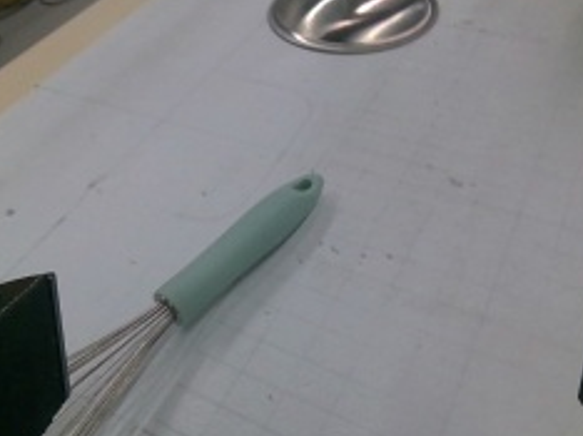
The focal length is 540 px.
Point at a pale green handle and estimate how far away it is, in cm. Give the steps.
Pixel: (275, 218)
Edge pixels: (230, 229), (258, 260)
Size in pixels = sqrt((258 - 230)^2 + (260 - 229)^2) = 42 px
True size ≈ 2.3 cm
Depth = focal length * true size / size in pixels = 540 * 2.3 / 42 = 29.6 cm
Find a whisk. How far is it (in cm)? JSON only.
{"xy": [108, 362], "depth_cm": 27.2}
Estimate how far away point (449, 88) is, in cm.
39.5
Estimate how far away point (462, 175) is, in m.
0.336
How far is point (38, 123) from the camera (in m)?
0.410
